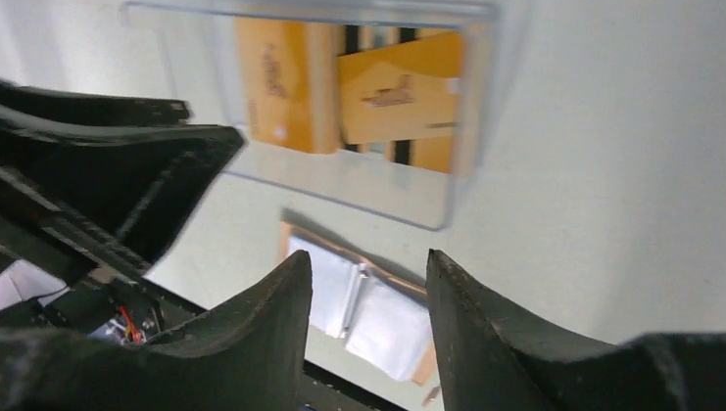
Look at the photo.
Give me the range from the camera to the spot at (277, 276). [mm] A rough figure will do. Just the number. 116
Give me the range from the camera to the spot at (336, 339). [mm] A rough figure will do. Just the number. 390
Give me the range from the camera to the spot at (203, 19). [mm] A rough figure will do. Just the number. 290
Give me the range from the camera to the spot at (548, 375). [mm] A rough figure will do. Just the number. 48
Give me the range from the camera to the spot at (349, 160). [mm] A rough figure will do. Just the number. 287
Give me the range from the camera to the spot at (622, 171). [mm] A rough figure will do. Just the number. 211
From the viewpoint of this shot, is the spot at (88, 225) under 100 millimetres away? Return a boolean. false
